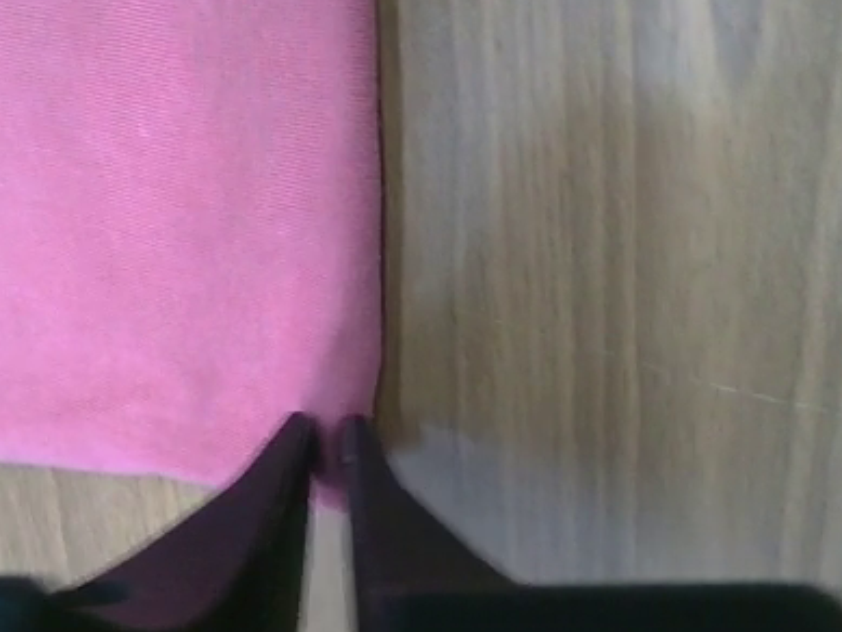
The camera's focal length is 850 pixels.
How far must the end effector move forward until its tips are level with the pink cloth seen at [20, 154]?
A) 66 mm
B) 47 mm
B) 47 mm
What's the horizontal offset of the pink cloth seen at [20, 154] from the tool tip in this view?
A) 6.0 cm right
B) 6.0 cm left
B) 6.0 cm left
